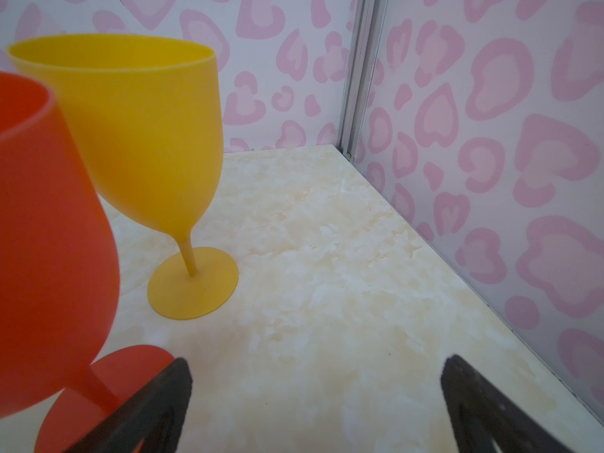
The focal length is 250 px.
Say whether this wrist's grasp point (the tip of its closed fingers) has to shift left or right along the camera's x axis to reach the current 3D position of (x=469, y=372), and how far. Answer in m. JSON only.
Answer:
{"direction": "right", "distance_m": 0.050}

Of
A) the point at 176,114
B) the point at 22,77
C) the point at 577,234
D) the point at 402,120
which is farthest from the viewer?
the point at 402,120

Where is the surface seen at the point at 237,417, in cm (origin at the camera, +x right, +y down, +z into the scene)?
(-4.0, 11.3, 16.1)

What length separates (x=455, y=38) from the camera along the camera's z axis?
29.0 cm

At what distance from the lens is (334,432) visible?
0.517ft

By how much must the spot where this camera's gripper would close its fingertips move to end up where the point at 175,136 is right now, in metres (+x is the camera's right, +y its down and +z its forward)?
(-0.062, -0.090, 0.027)

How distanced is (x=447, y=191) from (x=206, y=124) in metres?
0.314

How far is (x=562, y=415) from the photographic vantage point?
0.170 metres

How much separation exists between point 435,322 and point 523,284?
0.129m

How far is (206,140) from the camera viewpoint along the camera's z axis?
0.137 meters

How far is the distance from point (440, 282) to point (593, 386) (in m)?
0.154

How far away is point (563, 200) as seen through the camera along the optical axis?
0.220 meters

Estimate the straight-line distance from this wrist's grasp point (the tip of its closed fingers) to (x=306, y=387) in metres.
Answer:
0.098

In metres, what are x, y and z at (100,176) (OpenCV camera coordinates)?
(-0.094, -0.022, 0.125)

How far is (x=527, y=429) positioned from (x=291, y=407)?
5.52 inches

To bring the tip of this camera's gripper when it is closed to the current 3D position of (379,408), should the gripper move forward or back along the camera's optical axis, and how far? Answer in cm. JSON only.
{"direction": "forward", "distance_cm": 7.4}

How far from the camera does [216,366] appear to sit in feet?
0.598

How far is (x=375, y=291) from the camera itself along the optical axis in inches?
9.35

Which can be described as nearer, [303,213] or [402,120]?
[303,213]

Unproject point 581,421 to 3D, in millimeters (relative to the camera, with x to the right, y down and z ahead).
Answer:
(198, 129, 168)

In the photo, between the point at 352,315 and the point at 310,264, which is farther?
the point at 310,264

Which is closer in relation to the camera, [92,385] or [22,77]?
[22,77]

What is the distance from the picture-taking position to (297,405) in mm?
168

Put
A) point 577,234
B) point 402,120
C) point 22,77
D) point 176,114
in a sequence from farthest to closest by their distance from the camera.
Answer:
point 402,120
point 577,234
point 176,114
point 22,77

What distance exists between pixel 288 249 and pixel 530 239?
0.250 m

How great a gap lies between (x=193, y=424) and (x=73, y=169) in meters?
0.151

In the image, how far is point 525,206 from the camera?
24.9 cm
